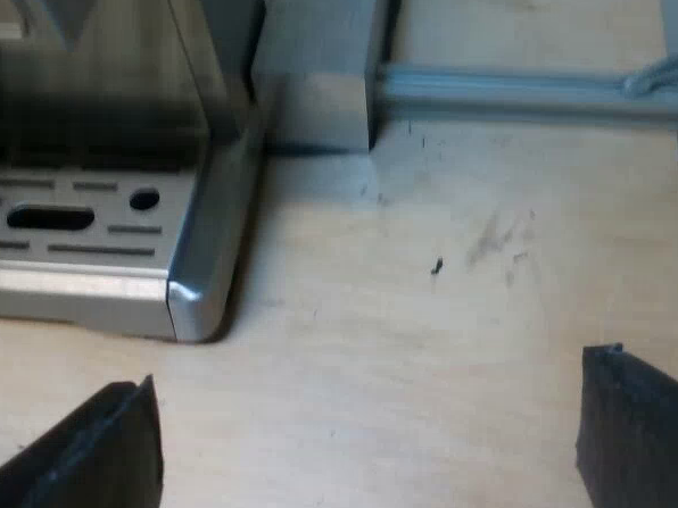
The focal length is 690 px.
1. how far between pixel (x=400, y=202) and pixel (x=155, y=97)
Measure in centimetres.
18.0
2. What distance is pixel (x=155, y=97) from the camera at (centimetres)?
45.4
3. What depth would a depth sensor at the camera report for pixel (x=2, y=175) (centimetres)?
46.4
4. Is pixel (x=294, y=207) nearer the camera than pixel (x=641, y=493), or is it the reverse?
pixel (x=641, y=493)
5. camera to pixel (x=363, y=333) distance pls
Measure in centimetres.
44.3
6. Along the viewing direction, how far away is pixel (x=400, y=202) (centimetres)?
49.5
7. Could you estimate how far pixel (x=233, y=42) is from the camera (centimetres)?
44.7
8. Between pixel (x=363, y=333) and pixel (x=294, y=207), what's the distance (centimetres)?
11.3
